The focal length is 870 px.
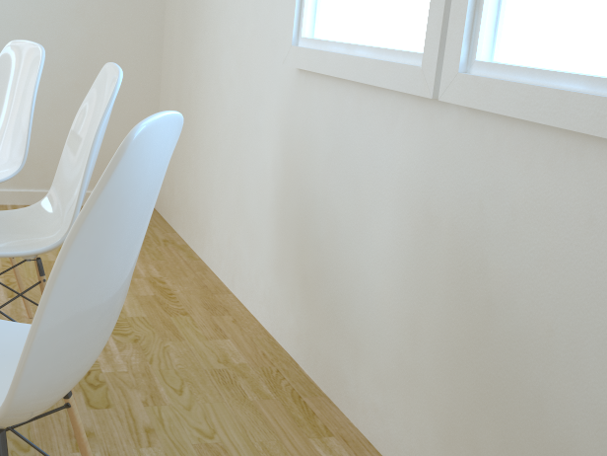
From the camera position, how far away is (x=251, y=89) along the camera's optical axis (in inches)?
124

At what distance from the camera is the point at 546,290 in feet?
5.37

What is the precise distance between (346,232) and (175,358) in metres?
0.69

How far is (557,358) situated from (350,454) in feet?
2.49

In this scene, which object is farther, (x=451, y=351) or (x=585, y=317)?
(x=451, y=351)

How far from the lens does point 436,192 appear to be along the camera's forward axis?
199 cm

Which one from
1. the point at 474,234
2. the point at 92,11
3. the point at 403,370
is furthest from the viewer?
the point at 92,11

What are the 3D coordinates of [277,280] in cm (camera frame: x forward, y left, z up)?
(291, 9, -18)

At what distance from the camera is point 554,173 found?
5.31ft

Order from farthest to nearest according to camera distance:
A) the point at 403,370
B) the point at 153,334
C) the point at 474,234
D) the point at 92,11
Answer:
the point at 92,11, the point at 153,334, the point at 403,370, the point at 474,234

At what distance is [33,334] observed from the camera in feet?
3.56

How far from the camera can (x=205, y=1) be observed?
3732 mm

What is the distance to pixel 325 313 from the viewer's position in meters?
2.54

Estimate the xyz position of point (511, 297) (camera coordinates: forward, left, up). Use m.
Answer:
(1.73, -0.40, -0.13)

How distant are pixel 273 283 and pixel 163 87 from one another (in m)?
1.87

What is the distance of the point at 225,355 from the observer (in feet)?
8.97

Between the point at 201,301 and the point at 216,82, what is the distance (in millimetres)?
943

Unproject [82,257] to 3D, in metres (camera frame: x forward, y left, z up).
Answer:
(1.11, 0.29, -0.04)

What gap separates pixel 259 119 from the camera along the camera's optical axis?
3080 millimetres

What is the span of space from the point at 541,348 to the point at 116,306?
0.80 meters

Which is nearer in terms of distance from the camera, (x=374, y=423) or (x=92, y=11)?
(x=374, y=423)

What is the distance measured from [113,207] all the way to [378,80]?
1150 millimetres

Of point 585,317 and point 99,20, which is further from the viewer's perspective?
point 99,20
